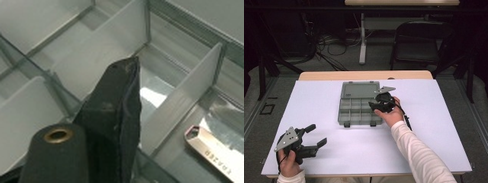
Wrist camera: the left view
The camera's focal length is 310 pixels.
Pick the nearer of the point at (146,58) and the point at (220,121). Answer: the point at (220,121)
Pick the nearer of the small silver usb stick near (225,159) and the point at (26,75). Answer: the small silver usb stick near (225,159)
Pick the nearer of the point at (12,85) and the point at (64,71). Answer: the point at (64,71)
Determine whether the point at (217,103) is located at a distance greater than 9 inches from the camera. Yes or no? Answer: no
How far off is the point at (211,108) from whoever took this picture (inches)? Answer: around 6.5 inches
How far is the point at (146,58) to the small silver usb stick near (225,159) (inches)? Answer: around 2.9 inches
